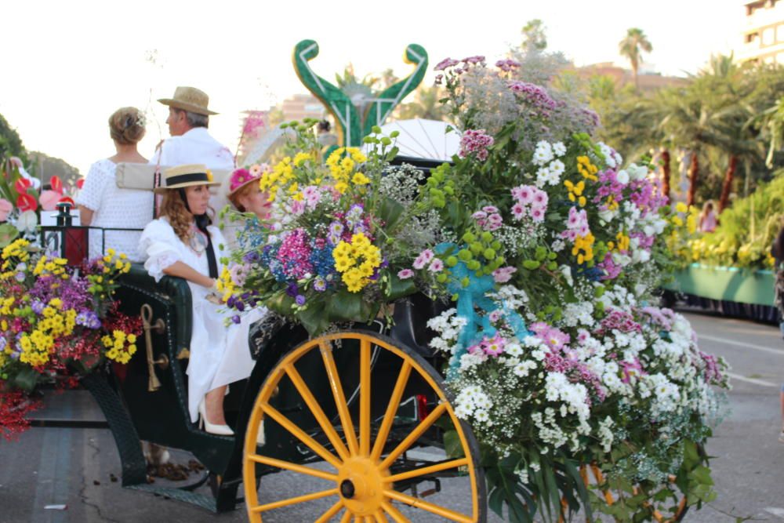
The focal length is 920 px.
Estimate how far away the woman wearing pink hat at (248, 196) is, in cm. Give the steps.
Opposite edges: (255, 167), (256, 216)
Real size ≈ 26.9 cm
Size in the image = √((256 - 255)² + (216 - 167)²) = 49 px
Depth = focal length · real size / size in the image = 920 · 26.9 / 49 = 505.1 cm
